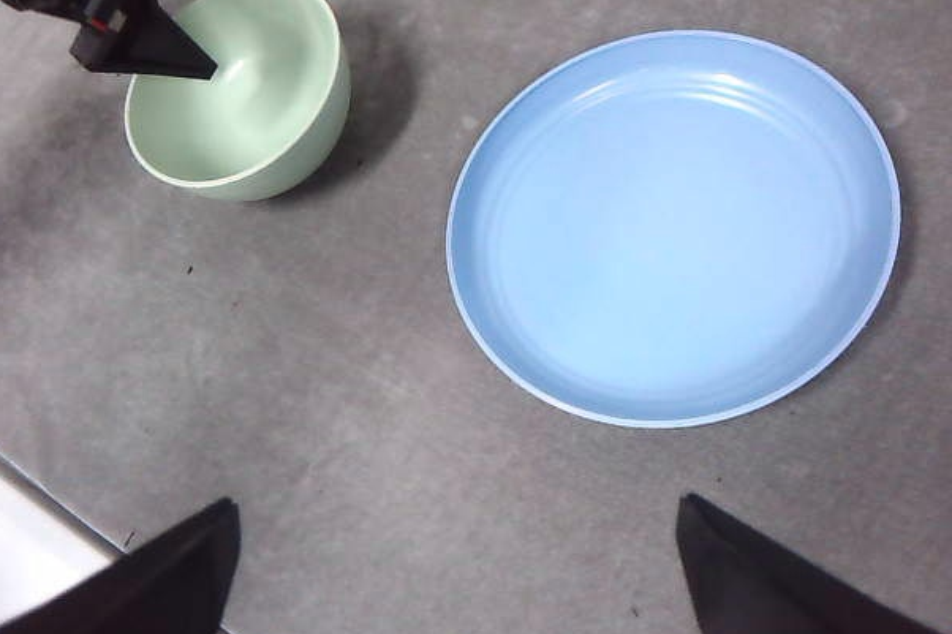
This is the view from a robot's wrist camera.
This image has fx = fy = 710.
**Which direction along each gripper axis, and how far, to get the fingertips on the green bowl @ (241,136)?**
Left: 13.4 centimetres, up: 3.4 centimetres, forward: 35.5 centimetres

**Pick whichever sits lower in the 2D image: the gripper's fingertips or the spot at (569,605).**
The spot at (569,605)

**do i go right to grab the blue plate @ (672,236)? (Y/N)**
Y

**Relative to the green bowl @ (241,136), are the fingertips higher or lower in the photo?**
Lower

